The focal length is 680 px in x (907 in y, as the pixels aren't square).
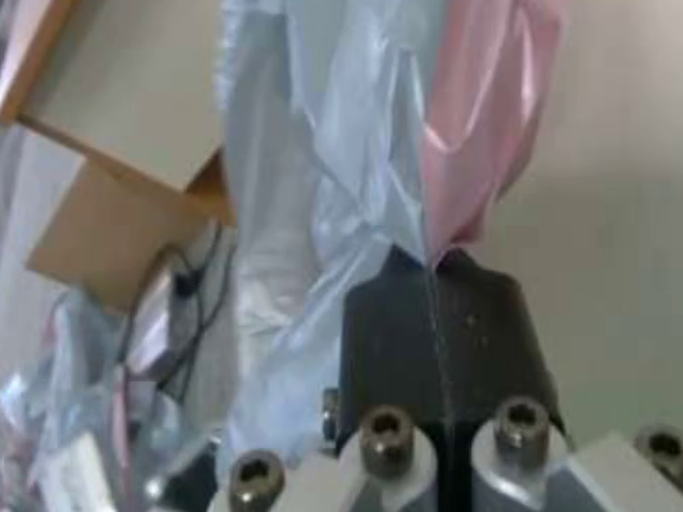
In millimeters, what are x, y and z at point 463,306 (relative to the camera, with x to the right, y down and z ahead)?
(22, 7, 120)

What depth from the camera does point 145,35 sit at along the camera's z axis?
489 mm

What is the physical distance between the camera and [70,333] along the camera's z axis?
4.303 feet

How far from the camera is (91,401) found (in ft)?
3.71

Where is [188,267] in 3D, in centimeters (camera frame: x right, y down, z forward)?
(-26.8, 1.3, 122.4)

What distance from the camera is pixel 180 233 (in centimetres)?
125.7

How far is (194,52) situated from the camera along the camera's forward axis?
0.50m

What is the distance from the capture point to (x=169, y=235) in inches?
49.71

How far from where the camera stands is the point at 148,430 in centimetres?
114.3

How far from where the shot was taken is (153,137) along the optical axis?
1.864ft

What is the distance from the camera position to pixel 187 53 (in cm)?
50.5
